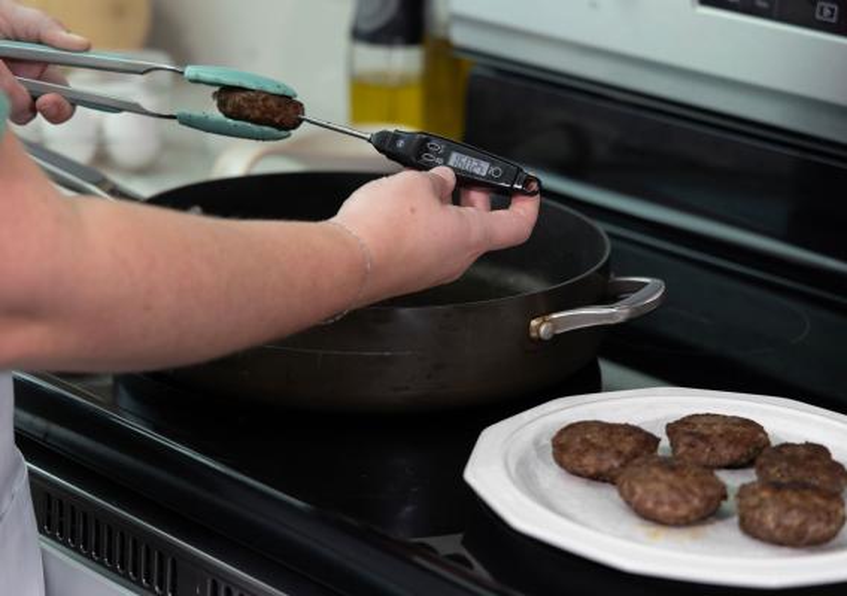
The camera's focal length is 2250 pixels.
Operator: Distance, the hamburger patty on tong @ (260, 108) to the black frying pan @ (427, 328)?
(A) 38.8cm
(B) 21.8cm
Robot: B
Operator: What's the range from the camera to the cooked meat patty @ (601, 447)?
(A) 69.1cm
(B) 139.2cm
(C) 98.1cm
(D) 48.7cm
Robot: B
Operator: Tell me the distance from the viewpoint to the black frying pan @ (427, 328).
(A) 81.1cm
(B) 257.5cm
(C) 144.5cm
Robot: C
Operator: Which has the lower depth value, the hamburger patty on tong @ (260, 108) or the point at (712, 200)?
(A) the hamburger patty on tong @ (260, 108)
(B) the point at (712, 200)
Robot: A
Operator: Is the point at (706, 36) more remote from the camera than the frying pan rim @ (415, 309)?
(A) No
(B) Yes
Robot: B
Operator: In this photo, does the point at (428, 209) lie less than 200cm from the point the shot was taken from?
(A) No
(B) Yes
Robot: B
